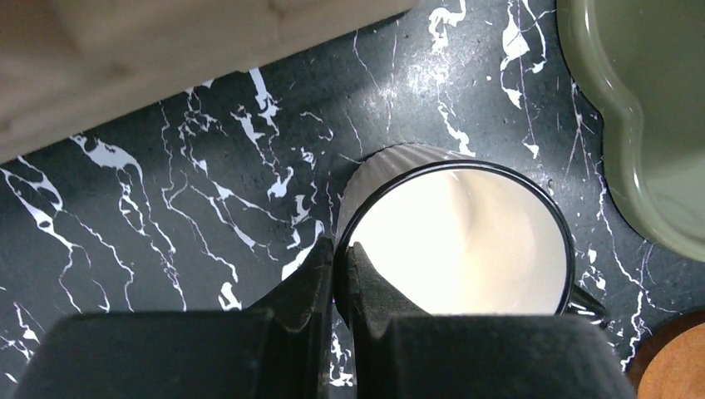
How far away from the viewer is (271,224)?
22.5cm

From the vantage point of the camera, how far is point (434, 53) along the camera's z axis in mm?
202

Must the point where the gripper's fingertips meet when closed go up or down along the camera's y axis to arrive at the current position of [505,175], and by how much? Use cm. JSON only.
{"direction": "up", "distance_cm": 2.7}

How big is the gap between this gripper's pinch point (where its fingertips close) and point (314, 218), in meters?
0.08

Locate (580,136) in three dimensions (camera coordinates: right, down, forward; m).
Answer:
(0.141, -0.040, 0.213)

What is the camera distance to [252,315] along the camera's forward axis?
0.112 ft

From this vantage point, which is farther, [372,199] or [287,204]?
[287,204]

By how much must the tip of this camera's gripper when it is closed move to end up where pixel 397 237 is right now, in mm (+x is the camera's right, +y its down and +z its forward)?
(28, -1, 30)

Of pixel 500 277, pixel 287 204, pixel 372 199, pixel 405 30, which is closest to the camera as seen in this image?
pixel 372 199

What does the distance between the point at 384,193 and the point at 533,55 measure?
0.14 m

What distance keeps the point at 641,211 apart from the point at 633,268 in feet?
0.16

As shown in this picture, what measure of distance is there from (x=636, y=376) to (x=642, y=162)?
0.15 m

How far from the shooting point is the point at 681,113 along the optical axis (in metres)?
0.21

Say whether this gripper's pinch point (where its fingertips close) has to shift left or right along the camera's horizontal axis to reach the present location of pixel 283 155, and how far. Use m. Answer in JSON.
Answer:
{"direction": "left", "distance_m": 0.035}

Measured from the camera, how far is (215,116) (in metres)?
0.21

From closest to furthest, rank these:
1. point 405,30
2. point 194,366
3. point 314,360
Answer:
point 194,366
point 314,360
point 405,30

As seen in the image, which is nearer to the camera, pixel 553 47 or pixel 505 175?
pixel 505 175

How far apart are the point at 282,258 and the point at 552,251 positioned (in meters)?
0.15

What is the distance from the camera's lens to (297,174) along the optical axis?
21.8 centimetres

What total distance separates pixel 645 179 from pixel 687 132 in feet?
0.12

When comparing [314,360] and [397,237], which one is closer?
[314,360]

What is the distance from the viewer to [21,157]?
0.21 m

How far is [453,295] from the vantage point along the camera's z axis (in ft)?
0.56

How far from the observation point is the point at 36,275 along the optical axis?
232 millimetres

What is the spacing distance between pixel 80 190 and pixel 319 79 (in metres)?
0.16

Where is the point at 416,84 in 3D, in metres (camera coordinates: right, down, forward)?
(0.041, -0.068, 0.206)

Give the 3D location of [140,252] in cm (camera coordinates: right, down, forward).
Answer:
(-13.1, 3.2, 22.9)
